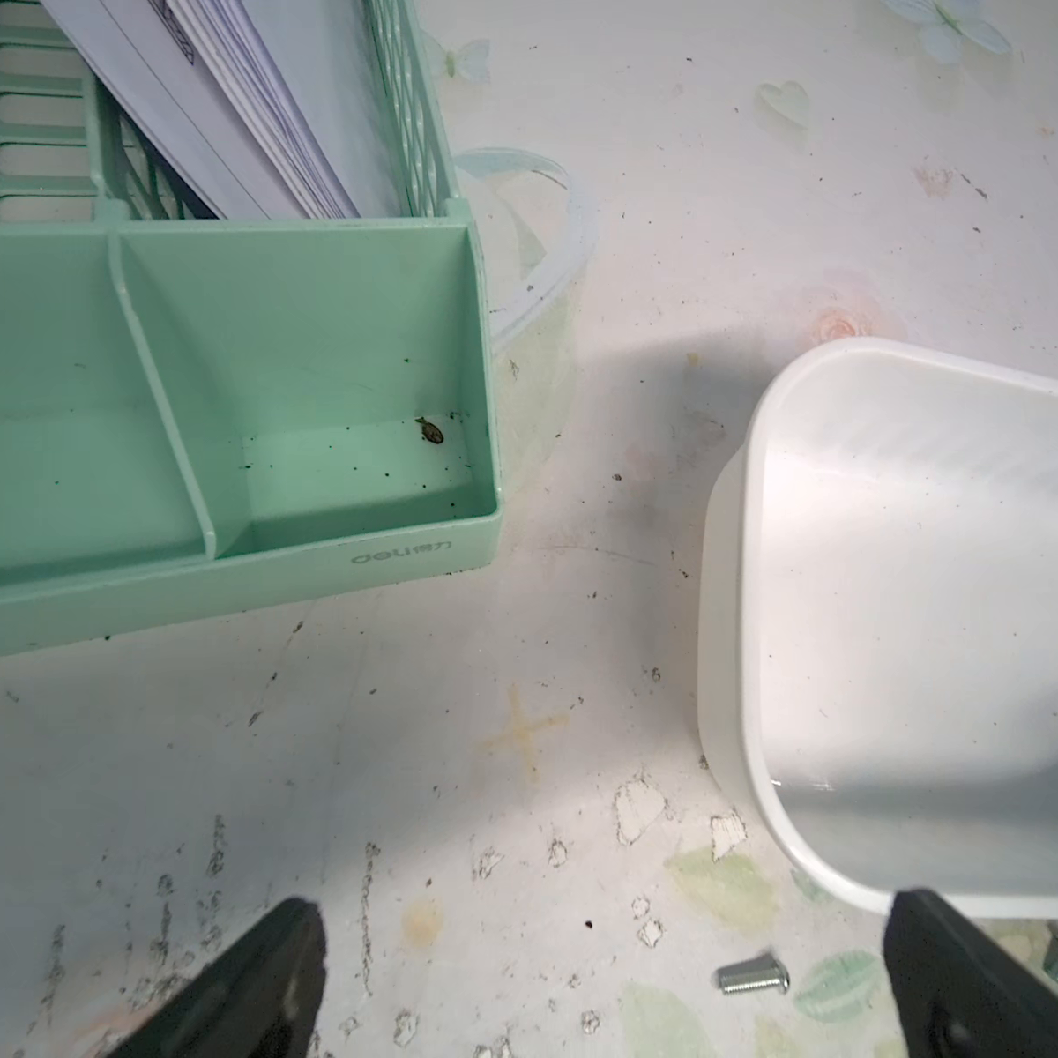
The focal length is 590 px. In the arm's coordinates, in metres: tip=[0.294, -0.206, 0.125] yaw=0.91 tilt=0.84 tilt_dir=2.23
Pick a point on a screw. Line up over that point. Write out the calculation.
Screw: pixel (752, 975)
Going straight down, the gripper lands at: (519, 841)
Offset right in the picture ≈ 0.084 m
Offset up in the picture ≈ -0.044 m
Picture right, in the arm's axes = (cos(yaw), sin(yaw)) = (cos(0.91), sin(0.91)) = (0.614, 0.790)
Picture up, in the arm's axes = (-sin(yaw), cos(yaw)) = (-0.790, 0.614)
Move = offset right · picture right + offset up · picture up = 0.084 · (0.614, 0.790) + (-0.044) · (-0.790, 0.614) = (0.086, 0.039) m
New position = tip + move = (0.294, -0.206) + (0.086, 0.039) = (0.380, -0.167) m
Length of the move = √(0.086² + 0.039²) = 0.094 m
Lined up before the move (within 0.02 m)? 0.094 ≥ 0.02, so no
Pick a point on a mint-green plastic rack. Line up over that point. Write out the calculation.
Mint-green plastic rack: pixel (100, 431)
Going straight down, the gripper lands at: (519, 841)
Offset right in the picture ≈ -0.138 m
Offset up in the picture ≈ 0.114 m
Picture right, in the arm's axes = (cos(yaw), sin(yaw)) = (cos(0.91), sin(0.91)) = (0.614, 0.790)
Picture up, in the arm's axes = (-sin(yaw), cos(yaw)) = (-0.790, 0.614)
Move = offset right · picture right + offset up · picture up = -0.138 · (0.614, 0.790) + 0.114 · (-0.790, 0.614) = (-0.175, -0.039) m
New position = tip + move = (0.294, -0.206) + (-0.175, -0.039) = (0.119, -0.245) m
Length of the move = √((-0.175)² + (-0.039)²) = 0.179 m
Lined up before the move (within 0.02 m)? 0.179 ≥ 0.02, so no
